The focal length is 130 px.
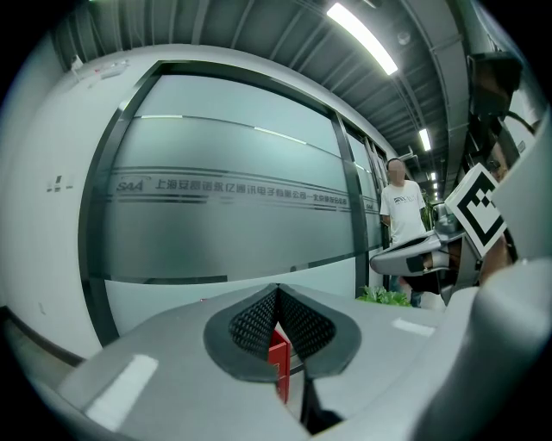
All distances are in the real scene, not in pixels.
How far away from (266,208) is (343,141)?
1277mm

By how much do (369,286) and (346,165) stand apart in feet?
4.689

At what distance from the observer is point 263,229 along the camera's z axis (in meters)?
0.794

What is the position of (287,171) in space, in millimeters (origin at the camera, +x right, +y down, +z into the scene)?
(89, -360, 935)

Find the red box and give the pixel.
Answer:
[279, 364]

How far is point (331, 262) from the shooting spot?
3.310 feet

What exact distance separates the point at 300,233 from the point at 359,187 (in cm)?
87.0

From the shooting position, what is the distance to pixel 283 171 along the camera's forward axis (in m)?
0.918

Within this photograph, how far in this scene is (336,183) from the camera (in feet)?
3.852

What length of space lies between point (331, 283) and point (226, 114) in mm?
1588

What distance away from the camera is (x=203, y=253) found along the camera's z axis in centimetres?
62.8

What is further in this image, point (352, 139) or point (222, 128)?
point (352, 139)

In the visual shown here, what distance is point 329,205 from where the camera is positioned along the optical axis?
1.085 metres

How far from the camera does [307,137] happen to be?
1098mm

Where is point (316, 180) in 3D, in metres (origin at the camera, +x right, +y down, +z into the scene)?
(0.352, -0.337, 1.058)

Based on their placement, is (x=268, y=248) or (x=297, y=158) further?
(x=297, y=158)

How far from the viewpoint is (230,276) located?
673mm

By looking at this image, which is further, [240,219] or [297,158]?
[297,158]
